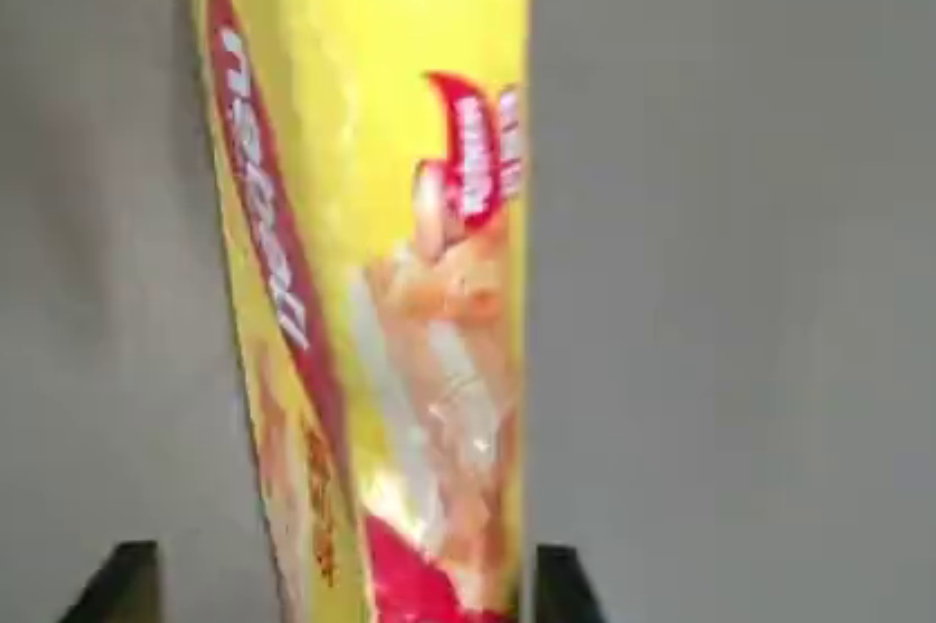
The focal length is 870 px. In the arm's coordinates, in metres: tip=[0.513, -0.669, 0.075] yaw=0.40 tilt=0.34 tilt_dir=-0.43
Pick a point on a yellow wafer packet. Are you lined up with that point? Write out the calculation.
Yellow wafer packet: pixel (383, 353)
Where the gripper would land: (351, 576)
Error right in the picture ≈ 0.002 m
Error up in the picture ≈ 0.056 m
Picture right, in the arm's axes = (cos(yaw), sin(yaw)) = (cos(0.40), sin(0.40)) = (0.921, 0.389)
Picture up, in the arm's axes = (-sin(yaw), cos(yaw)) = (-0.389, 0.921)
Move = error right × picture right + error up × picture up = 0.002 × (0.921, 0.389) + 0.056 × (-0.389, 0.921) = (-0.020, 0.052) m
Target = tip + move = (0.513, -0.669) + (-0.020, 0.052) = (0.493, -0.617) m
Length of the move = √((-0.020)² + 0.052²) = 0.056 m
Lined up (within 0.02 m)? 0.056 ≥ 0.02, so no
